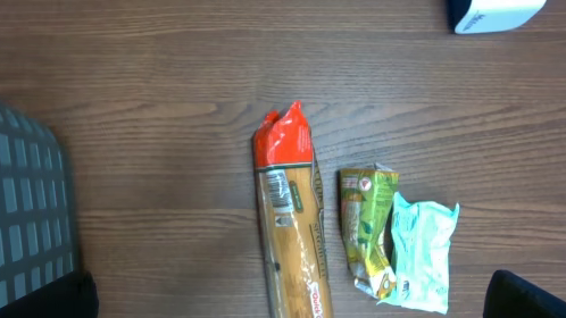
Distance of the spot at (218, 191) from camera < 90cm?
Yes.
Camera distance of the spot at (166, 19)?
43.6cm.
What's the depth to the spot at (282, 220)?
37.5cm.
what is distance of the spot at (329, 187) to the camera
43.3cm.
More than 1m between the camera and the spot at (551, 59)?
No.
